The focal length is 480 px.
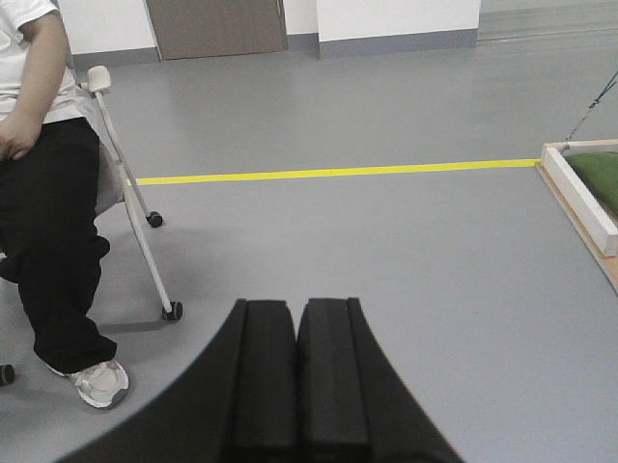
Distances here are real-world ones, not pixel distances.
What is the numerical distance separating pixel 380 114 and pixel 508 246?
1.062 meters

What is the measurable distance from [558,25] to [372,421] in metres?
3.640

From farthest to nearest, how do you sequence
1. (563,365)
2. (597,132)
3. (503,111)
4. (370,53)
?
(370,53)
(503,111)
(597,132)
(563,365)

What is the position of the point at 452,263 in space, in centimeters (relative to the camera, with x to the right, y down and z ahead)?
(43.8, 16.0, 138.1)

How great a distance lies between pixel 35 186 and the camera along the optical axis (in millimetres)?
937

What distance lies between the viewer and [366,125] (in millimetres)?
2201

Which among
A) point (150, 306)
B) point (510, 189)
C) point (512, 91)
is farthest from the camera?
point (512, 91)

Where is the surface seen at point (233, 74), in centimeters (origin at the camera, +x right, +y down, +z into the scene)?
(-42.0, -84.2, 301.9)

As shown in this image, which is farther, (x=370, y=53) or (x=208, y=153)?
(x=370, y=53)

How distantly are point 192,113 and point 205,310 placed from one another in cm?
149.2

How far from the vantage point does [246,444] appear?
3.25 inches

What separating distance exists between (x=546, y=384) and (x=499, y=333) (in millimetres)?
153

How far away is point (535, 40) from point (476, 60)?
48.0cm

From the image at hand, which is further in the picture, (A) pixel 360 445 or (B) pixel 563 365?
(B) pixel 563 365

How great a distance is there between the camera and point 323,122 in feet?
7.490

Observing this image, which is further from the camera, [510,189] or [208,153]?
[208,153]

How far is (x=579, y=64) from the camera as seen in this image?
254.0cm

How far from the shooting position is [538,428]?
96.2 centimetres

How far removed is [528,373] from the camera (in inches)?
41.92

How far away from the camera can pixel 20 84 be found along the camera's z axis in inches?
42.28

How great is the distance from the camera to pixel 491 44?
2945mm

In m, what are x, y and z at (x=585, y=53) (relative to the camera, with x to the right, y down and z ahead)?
(1.562, -0.848, 2.650)

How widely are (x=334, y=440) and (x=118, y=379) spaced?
3.863 ft
